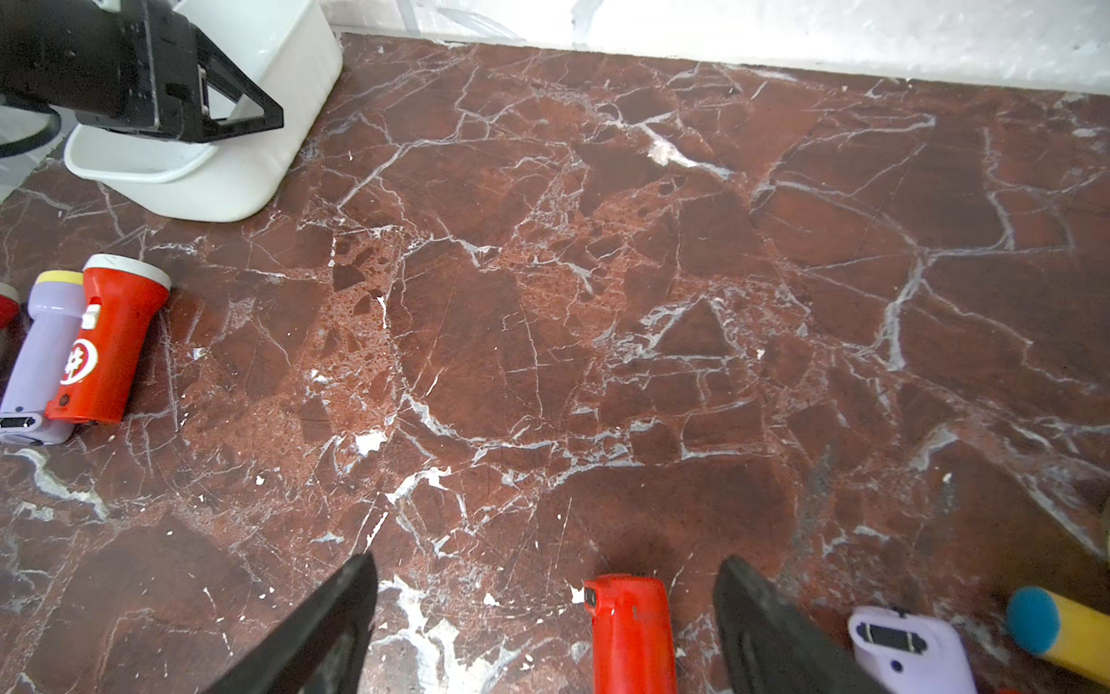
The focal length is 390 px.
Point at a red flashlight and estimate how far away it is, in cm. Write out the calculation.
Location: (626, 601)
Endpoints: (592, 639), (672, 631)
Span in the image = √((672 − 592)² + (639 − 631)²) = 80 px
True span ≈ 3.6 cm
Depth = focal length × true span ÷ span in the image = 390 × 3.6 ÷ 80 = 17.6 cm
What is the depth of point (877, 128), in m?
0.28
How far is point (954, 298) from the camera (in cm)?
23.2
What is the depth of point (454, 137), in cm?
35.1
